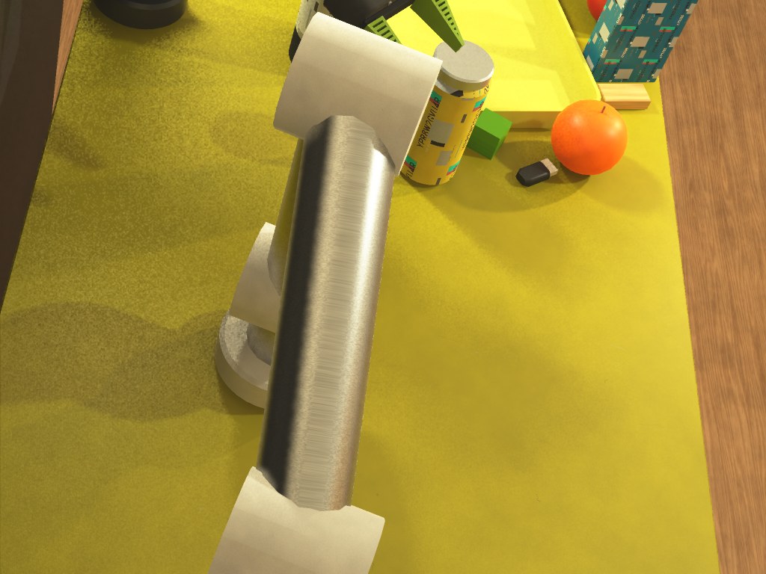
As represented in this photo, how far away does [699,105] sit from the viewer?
2873 mm

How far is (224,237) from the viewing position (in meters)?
1.404

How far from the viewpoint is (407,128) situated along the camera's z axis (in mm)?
981

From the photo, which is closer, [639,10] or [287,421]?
[287,421]

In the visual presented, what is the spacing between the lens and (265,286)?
1204 millimetres

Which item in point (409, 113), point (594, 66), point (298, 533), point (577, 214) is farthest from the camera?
point (594, 66)

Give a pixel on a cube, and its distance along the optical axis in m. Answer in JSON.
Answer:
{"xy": [488, 134], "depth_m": 1.543}

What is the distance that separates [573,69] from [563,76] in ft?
0.064

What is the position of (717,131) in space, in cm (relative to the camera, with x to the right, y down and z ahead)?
(65.5, -30.5, 283.8)

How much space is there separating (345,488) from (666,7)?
876mm

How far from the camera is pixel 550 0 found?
5.700ft

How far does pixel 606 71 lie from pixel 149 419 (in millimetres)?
726

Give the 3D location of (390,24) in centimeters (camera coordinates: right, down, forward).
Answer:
(0.9, -30.1, 166.2)

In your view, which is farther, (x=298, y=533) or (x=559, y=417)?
(x=559, y=417)

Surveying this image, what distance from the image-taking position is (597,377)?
1410 mm

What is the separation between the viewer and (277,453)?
0.941 metres

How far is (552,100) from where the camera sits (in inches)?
64.89

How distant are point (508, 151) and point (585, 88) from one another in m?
0.150

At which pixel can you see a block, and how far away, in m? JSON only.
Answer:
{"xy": [624, 96], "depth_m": 1.665}
